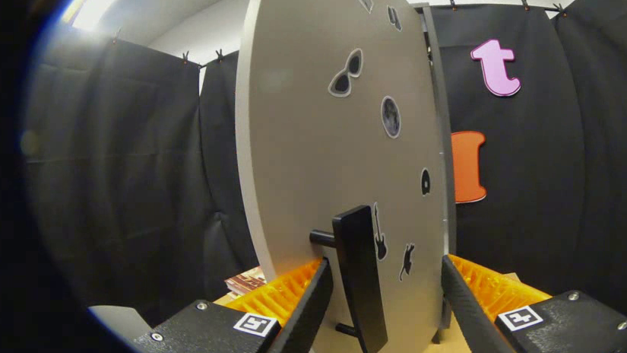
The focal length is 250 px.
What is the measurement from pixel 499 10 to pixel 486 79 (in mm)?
456

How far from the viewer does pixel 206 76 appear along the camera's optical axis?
1388 millimetres

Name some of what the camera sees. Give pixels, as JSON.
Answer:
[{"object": "shoe cabinet door", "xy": [318, 125]}, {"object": "guitar", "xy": [380, 239]}, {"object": "cat", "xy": [407, 260]}]

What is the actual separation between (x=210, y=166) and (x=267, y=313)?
56.67 inches

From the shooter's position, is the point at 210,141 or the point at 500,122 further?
the point at 210,141

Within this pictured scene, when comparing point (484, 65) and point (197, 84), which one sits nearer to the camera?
point (484, 65)

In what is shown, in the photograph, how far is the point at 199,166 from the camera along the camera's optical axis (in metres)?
1.41

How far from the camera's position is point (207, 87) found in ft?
4.54

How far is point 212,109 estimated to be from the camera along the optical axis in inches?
53.86

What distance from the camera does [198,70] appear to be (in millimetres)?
1402

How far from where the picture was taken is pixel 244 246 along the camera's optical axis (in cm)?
138.1

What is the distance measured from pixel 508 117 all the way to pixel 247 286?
1.28 m

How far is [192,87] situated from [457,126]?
1.55m

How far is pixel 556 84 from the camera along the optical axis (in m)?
0.58

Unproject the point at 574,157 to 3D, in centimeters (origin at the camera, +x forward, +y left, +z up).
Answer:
(58.4, -103.2, 6.2)

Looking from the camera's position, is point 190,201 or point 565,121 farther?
point 190,201

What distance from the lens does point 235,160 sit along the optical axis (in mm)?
1324

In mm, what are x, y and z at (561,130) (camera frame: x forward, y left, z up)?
(609, -970, 198)
